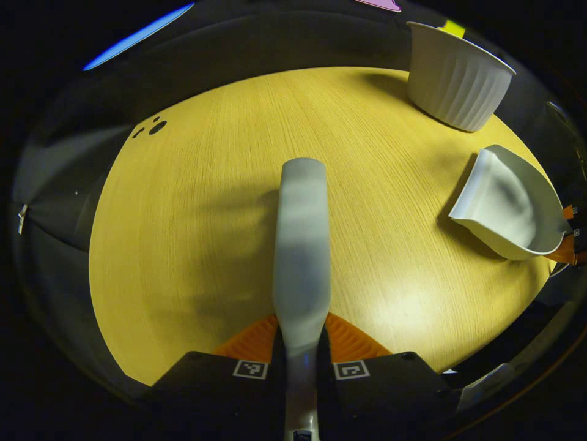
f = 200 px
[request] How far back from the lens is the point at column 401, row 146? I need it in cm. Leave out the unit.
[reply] 22.2
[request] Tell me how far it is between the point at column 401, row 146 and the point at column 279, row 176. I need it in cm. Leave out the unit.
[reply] 17.4
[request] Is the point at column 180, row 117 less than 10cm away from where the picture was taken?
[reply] no
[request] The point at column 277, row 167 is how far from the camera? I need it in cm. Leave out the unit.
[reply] 22.9
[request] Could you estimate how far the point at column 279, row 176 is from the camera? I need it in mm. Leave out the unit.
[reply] 224
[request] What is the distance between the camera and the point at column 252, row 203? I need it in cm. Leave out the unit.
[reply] 21.3
